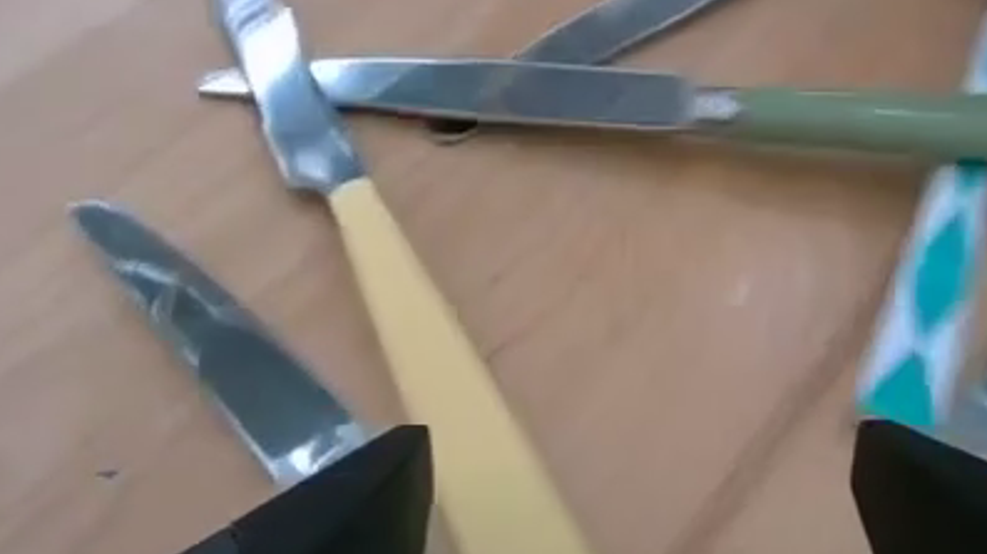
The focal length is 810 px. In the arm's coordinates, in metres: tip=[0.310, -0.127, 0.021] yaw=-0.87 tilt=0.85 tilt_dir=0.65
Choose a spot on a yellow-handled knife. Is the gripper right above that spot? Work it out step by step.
Yellow-handled knife: at (471, 453)
Where the gripper would land: (612, 526)
Error right in the picture ≈ -0.024 m
Error up in the picture ≈ 0.011 m
Picture right, in the arm's axes = (cos(yaw), sin(yaw)) = (cos(-0.87), sin(-0.87)) = (0.645, -0.764)
Picture up, in the arm's axes = (-sin(yaw), cos(yaw)) = (0.764, 0.645)
Move = error right × picture right + error up × picture up = -0.024 × (0.645, -0.764) + 0.011 × (0.764, 0.645) = (-0.007, 0.025) m
Goal = tip + move = (0.310, -0.127) + (-0.007, 0.025) = (0.303, -0.102) m
Distance to move = √((-0.007)² + 0.025²) = 0.026 m
Lined up (within 0.02 m)? 0.026 ≥ 0.02, so no
